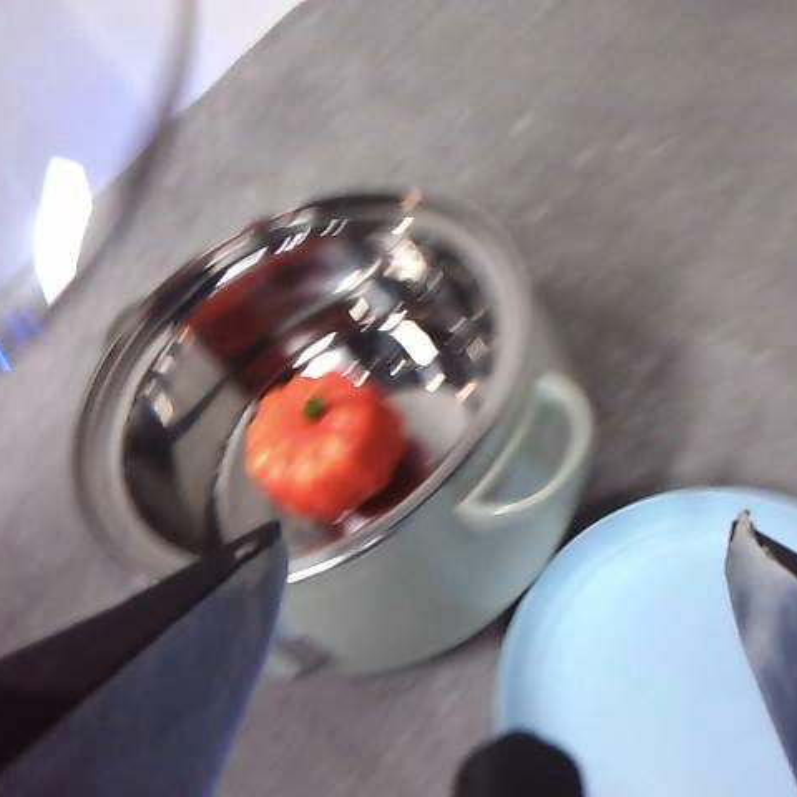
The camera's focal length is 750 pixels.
Operator: teleop here, will the pumpkin fit between the pads at 10 centimeters open?
Robot: Yes.
Operator: Could you estimate how far the pumpkin is from the camera (centimeters)? A rough figure will do. Reply in plain English.
Robot: The camera is 36 centimeters from the pumpkin.
